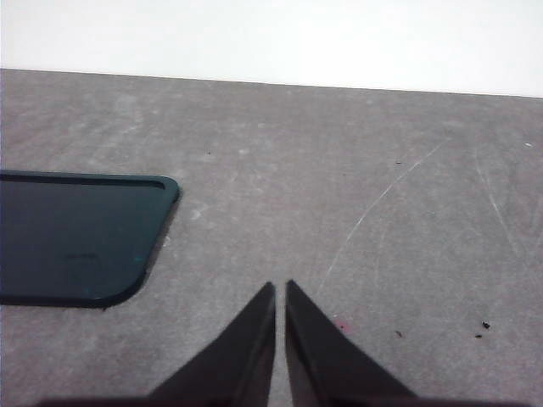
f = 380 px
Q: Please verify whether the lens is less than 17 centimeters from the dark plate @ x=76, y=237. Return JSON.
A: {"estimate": false}
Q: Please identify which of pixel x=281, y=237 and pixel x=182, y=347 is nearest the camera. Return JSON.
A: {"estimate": "pixel x=182, y=347"}
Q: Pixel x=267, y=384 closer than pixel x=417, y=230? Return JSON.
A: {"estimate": true}
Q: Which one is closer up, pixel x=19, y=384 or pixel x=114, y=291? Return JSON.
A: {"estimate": "pixel x=19, y=384"}
